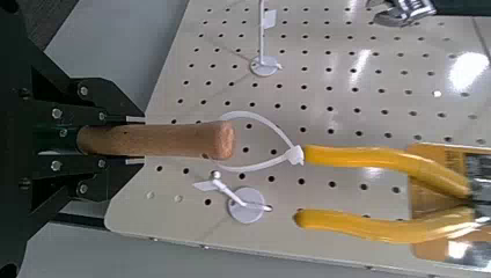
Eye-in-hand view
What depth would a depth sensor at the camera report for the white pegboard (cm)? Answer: In camera coordinates, the white pegboard has a depth of 29 cm.
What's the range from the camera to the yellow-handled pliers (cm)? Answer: In this image, the depth of the yellow-handled pliers is roughly 14 cm.
